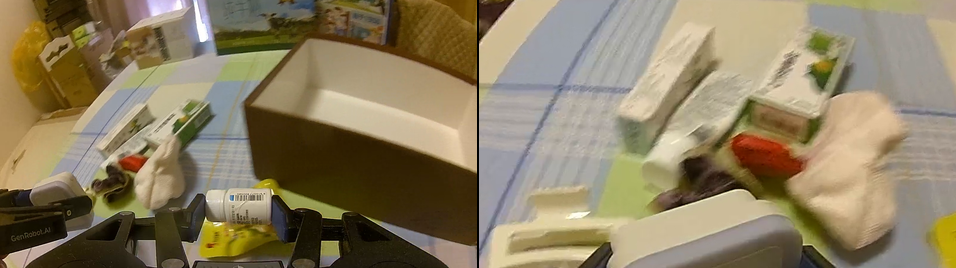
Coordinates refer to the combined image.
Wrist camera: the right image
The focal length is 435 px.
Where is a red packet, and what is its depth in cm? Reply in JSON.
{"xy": [765, 153], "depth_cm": 26.3}
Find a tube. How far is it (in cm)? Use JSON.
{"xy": [698, 122], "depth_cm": 31.6}
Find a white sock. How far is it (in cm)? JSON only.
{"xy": [849, 174], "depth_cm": 23.5}
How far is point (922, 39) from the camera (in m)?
0.43
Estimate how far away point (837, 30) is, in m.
0.43
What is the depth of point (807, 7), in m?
0.47
